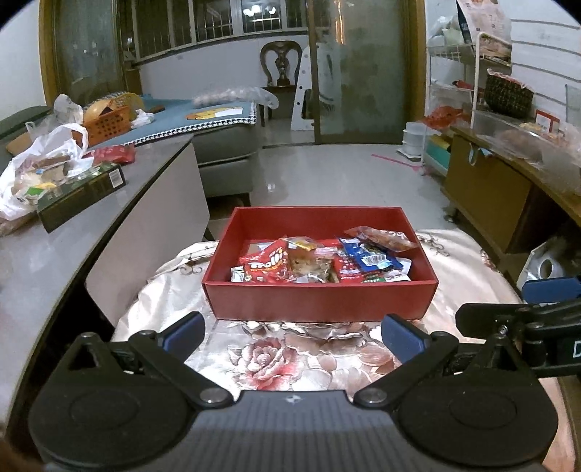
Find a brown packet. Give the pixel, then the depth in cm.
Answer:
(381,237), 35.0 cm

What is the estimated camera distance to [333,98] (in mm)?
1723

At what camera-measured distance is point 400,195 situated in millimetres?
1180

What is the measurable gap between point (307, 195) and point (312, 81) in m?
0.992

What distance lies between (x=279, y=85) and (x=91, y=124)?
7.575 ft

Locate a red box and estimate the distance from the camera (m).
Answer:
[319,301], 0.315 m

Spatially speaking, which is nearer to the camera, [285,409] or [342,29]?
[285,409]

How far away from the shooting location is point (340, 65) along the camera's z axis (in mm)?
1565

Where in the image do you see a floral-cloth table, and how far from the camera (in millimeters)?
(269,359), 302 millimeters

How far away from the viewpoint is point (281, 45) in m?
2.326

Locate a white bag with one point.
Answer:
(40,170)

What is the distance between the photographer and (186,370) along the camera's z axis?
6.9 cm

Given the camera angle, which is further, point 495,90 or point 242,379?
point 495,90

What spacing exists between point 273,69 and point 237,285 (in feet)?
9.885

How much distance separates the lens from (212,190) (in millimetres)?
955

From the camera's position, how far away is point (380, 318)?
33.0 cm

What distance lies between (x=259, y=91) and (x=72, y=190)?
42.46 inches

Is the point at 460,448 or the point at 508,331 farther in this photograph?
the point at 508,331

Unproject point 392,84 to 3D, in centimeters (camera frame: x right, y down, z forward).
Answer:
(72.4, -121.6, 158.8)

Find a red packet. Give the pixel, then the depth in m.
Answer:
(267, 267), 0.369 m

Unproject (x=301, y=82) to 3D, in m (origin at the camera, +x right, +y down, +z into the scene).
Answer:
(0.072, -1.423, 1.948)

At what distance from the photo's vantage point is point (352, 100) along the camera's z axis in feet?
5.609

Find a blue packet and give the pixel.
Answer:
(366, 254)
